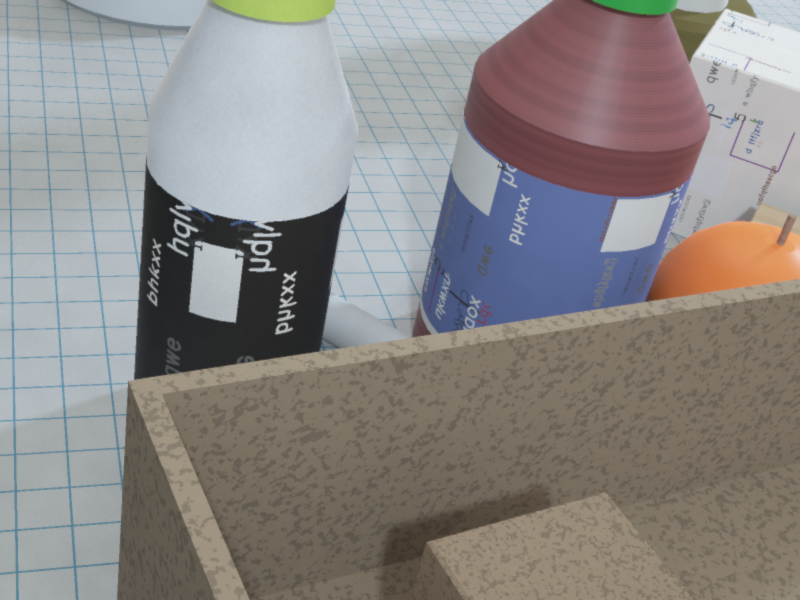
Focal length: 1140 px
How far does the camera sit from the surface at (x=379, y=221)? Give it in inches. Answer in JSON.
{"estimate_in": 17.1}

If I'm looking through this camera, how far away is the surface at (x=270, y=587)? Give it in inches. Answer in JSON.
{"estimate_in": 11.0}

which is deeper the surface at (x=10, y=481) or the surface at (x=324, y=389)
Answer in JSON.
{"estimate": "surface at (x=10, y=481)"}

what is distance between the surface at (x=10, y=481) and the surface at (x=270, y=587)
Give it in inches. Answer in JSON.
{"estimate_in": 3.0}

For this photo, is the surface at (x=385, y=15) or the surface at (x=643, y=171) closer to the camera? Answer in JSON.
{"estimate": "surface at (x=643, y=171)"}

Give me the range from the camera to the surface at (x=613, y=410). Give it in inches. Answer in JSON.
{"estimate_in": 11.6}

